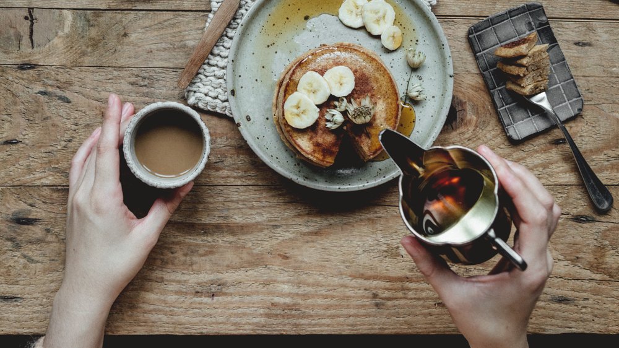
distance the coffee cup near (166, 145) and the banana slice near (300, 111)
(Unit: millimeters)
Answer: approx 129 millimeters
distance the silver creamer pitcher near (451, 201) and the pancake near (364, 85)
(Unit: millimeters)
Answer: approx 148 millimeters
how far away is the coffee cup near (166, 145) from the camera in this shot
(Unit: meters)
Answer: The coffee cup near (166, 145) sits about 0.590 meters away.
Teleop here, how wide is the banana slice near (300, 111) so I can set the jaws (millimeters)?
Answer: About 34 millimeters.
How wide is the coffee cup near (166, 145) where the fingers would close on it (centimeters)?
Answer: The coffee cup near (166, 145): about 8.0 centimeters.
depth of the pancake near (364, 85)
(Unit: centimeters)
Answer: Its depth is about 61.7 centimeters.
